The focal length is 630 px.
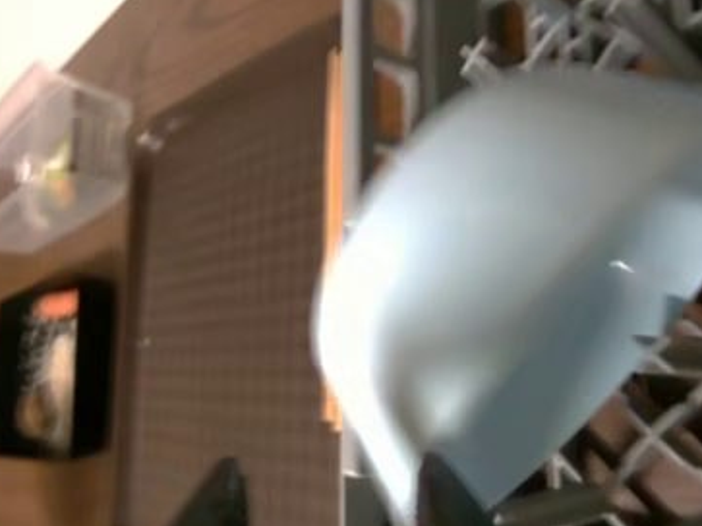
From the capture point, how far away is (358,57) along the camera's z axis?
0.259m

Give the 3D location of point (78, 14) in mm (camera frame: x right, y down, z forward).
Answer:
(-322, -293, 736)

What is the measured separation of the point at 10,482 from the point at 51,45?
55.5 centimetres

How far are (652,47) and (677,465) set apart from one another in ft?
0.538

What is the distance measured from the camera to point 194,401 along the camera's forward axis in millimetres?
491

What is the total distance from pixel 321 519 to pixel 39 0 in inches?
25.81

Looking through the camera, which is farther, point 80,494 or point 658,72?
point 80,494

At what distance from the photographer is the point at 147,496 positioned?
0.524 m

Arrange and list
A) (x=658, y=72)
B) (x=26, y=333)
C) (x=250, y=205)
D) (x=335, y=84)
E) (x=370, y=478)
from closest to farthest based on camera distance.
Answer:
(x=370, y=478) < (x=658, y=72) < (x=335, y=84) < (x=250, y=205) < (x=26, y=333)

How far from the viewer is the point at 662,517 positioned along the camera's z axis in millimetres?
238

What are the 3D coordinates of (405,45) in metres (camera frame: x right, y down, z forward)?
(0.024, -0.098, 0.285)

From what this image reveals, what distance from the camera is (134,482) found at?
0.544m

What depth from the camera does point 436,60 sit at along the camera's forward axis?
11.43 inches

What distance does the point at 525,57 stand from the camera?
30.7 cm

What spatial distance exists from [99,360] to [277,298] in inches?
10.17

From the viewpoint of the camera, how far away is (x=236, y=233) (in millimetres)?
479

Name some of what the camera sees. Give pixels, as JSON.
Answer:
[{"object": "small bowl", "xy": [536, 281]}]

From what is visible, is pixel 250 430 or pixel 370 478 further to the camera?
pixel 250 430
